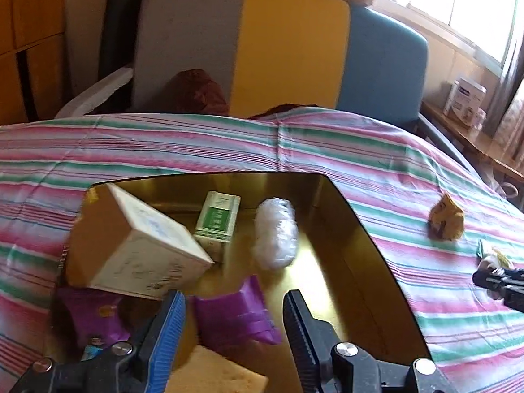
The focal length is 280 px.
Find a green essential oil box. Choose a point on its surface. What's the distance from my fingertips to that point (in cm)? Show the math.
Where the fingertips would meet: at (232, 294), depth ≈ 13.1 cm
Green essential oil box: at (213, 232), depth ≈ 24.9 cm
Forward = object depth − fingertip depth = 24.9 − 13.1 = 11.8 cm
Right of the fingertips ≈ -1.8 cm
Down from the fingertips ≈ -2.6 cm
Distance = √(forward² + right² + down²) = √(11.8² + (-1.8)² + (-2.6)²) = 12.2 cm
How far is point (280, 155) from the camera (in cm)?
43.8
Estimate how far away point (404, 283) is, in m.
0.27
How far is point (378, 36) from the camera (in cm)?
73.5
